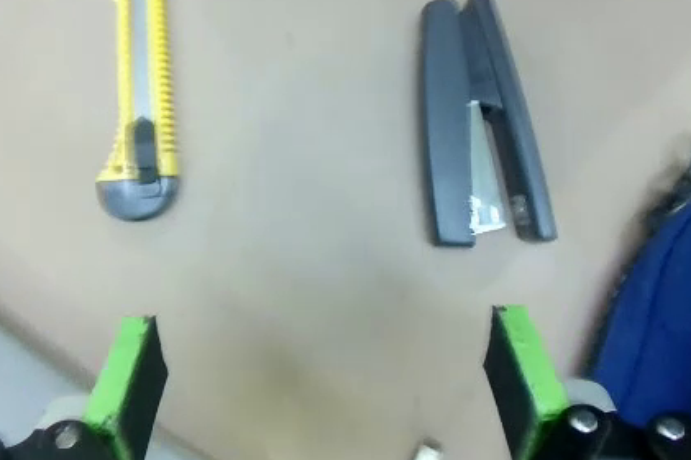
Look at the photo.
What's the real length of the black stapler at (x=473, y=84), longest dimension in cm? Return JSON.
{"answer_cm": 10.6}
